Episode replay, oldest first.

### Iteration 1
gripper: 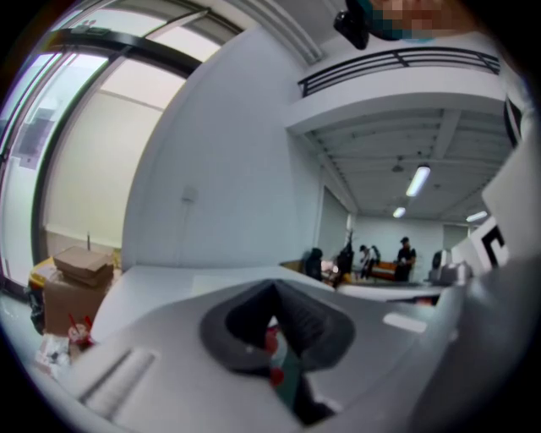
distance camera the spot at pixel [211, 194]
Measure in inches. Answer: By my estimate, the spot at pixel [211, 194] is 33.9 in from the camera.
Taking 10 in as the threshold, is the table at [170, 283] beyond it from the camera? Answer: Yes
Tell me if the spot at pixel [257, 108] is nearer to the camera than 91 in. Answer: Yes
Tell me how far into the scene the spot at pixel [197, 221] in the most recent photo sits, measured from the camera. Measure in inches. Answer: Along the camera's viewing axis, the spot at pixel [197, 221] in the most recent photo is 31.5 in out.
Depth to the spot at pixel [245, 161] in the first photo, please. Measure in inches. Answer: The image puts the spot at pixel [245, 161] in the first photo at a depth of 40.7 in.

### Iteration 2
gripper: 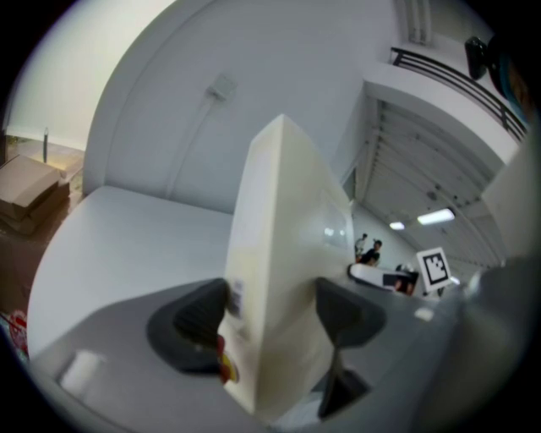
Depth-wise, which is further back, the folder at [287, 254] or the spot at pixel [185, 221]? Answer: When the folder at [287, 254] and the spot at pixel [185, 221] are compared by camera distance, the farther is the spot at pixel [185, 221].
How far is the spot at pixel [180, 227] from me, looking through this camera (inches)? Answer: The distance from the camera to the spot at pixel [180, 227] is 14.7 in.
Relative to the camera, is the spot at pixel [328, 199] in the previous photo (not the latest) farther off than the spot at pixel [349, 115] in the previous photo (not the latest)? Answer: Yes
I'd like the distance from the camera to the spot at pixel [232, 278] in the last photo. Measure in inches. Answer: The range from the camera to the spot at pixel [232, 278] in the last photo is 3.2 in.
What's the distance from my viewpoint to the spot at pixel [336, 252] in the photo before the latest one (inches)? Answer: The range from the camera to the spot at pixel [336, 252] in the photo before the latest one is 137.3 in.
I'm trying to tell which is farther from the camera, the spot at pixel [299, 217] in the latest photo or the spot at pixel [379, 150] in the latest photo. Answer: Ranking the spot at pixel [299, 217] in the latest photo and the spot at pixel [379, 150] in the latest photo by depth, the farther comes out as the spot at pixel [379, 150] in the latest photo.
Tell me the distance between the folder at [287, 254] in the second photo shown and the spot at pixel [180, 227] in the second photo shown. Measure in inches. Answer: The estimated distance from the spot at pixel [180, 227] in the second photo shown to the folder at [287, 254] in the second photo shown is 16.9 in.
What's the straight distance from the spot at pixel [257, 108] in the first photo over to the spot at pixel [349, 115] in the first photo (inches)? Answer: The distance separating the spot at pixel [257, 108] in the first photo and the spot at pixel [349, 115] in the first photo is roughly 36.9 in.
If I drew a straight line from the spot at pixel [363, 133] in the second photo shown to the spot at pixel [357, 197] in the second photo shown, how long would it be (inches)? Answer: The actual distance between the spot at pixel [363, 133] in the second photo shown and the spot at pixel [357, 197] in the second photo shown is close to 124.6 in.
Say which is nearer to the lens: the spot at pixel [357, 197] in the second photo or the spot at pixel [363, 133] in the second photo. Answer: Comparing how far the spot at pixel [357, 197] in the second photo and the spot at pixel [363, 133] in the second photo are from the camera, the nearer is the spot at pixel [363, 133] in the second photo.
